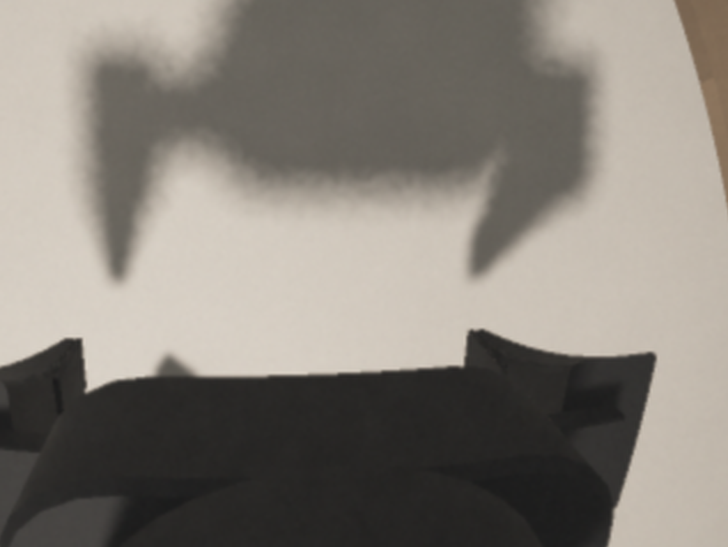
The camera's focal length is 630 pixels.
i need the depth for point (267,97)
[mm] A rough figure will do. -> Maybe 155 mm.
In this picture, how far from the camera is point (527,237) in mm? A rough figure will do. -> The depth is 179 mm.
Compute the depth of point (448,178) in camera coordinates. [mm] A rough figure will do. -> Close to 170 mm.
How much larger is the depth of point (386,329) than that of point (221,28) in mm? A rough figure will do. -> Point (386,329) is farther by 31 mm.
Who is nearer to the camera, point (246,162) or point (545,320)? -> Going with point (246,162).
